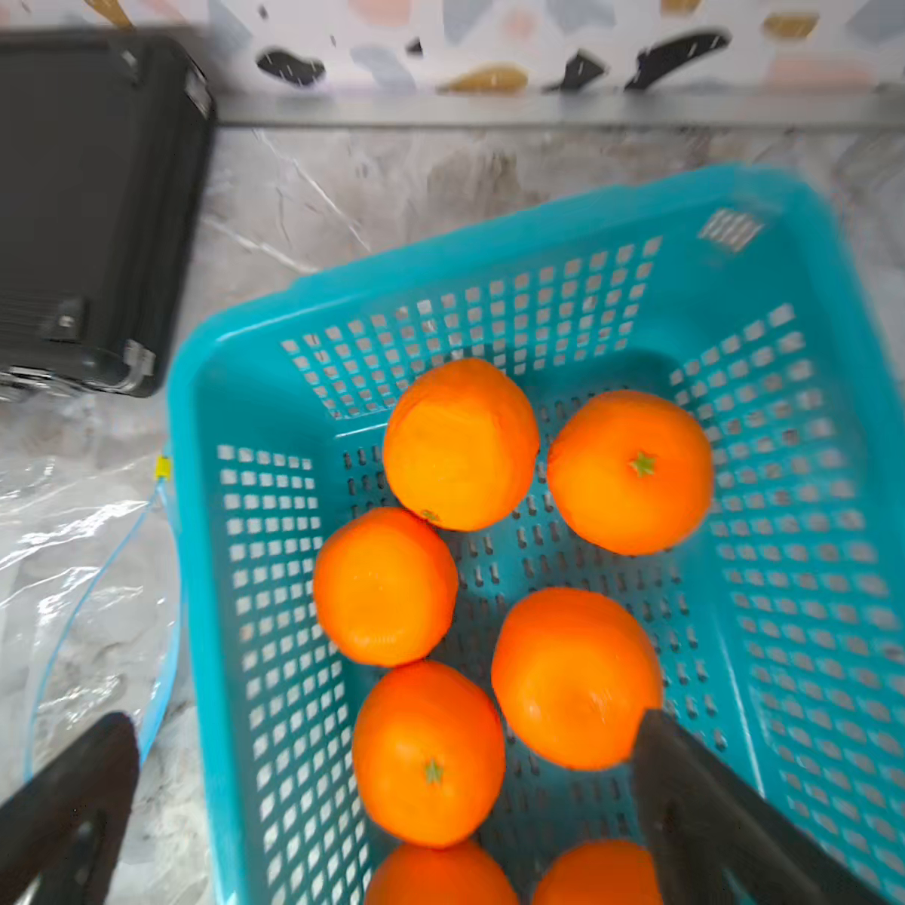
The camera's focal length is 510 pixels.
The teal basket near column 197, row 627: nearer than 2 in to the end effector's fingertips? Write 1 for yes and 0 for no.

0

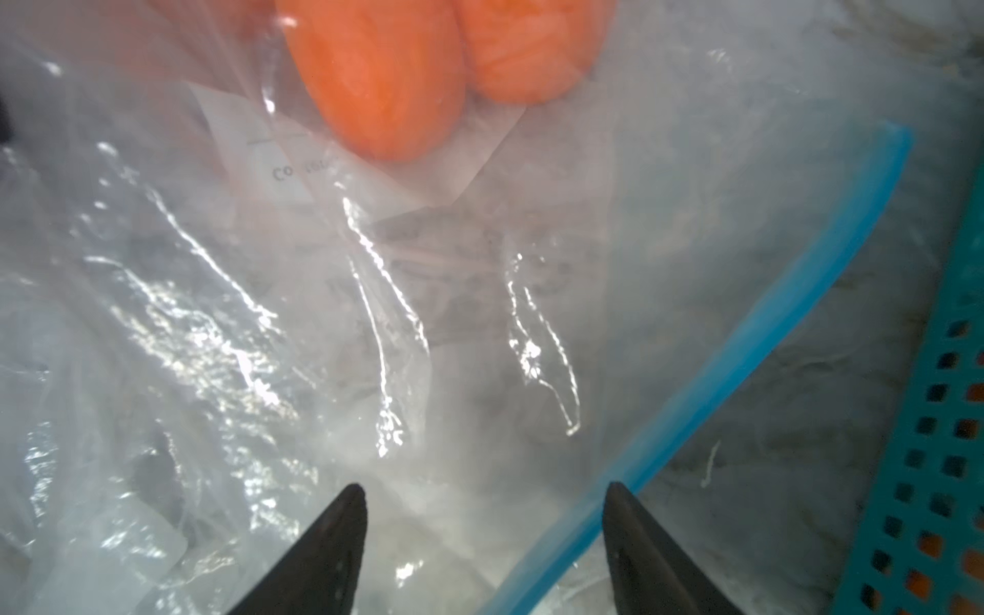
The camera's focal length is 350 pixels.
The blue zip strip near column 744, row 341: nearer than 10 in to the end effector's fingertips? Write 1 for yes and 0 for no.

1

